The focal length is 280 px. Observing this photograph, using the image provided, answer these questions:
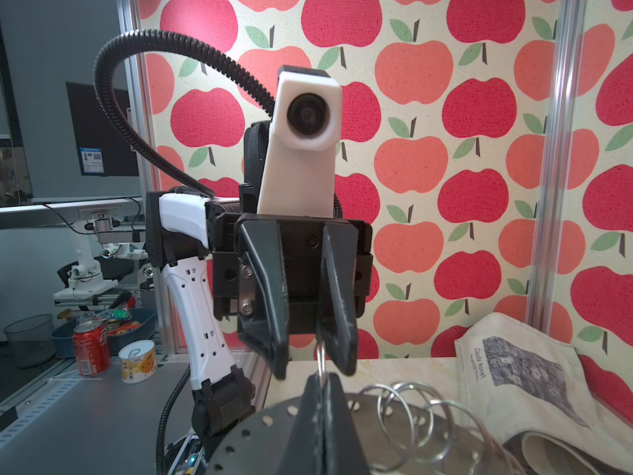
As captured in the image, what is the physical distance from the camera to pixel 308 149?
0.15 m

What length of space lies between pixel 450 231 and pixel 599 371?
1.369ft

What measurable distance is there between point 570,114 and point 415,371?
0.69 m

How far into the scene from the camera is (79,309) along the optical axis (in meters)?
1.14

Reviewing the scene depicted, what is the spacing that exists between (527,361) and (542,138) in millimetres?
508

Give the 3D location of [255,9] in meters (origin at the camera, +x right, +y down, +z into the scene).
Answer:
(-0.144, -0.501, 0.641)

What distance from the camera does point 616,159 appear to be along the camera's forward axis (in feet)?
1.82

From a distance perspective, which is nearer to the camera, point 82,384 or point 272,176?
point 272,176

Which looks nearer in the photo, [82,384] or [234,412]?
[234,412]

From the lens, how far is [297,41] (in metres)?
0.65

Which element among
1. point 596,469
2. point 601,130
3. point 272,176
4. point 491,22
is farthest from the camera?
point 491,22

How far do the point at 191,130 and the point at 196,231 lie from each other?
45.2cm

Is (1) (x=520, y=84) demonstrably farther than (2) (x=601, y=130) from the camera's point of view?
Yes

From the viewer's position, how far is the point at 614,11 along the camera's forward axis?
54.5 cm

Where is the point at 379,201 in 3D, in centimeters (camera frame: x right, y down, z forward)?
(16.5, -8.9, 72.2)

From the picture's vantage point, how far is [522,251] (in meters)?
0.75

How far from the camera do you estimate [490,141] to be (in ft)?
2.26

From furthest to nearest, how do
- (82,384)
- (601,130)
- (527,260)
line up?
(527,260)
(82,384)
(601,130)

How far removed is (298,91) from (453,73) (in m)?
0.69

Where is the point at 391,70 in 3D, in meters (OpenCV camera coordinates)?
(0.182, -0.380, 0.659)

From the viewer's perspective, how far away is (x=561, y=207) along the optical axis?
27.08 inches

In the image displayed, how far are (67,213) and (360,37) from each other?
2.919 ft

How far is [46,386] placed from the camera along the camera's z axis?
68.9cm
